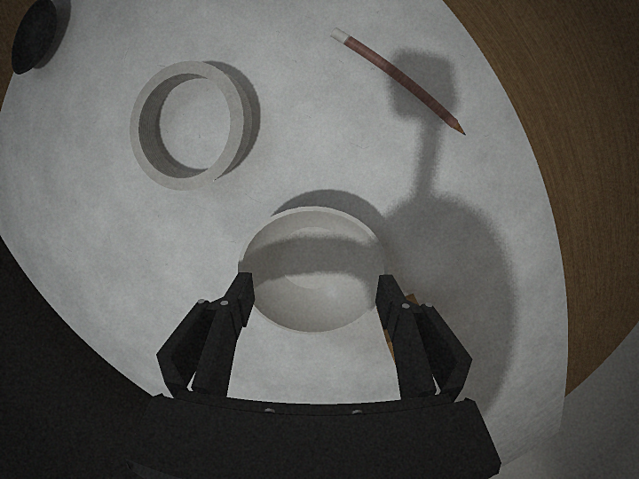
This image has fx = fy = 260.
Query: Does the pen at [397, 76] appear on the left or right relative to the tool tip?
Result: right
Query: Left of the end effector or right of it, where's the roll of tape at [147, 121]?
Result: left
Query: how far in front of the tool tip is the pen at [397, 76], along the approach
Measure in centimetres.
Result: 3
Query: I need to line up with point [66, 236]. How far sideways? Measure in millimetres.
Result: left 297
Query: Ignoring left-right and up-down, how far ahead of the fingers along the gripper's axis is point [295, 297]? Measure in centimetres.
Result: 3
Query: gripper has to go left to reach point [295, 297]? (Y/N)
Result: Y.
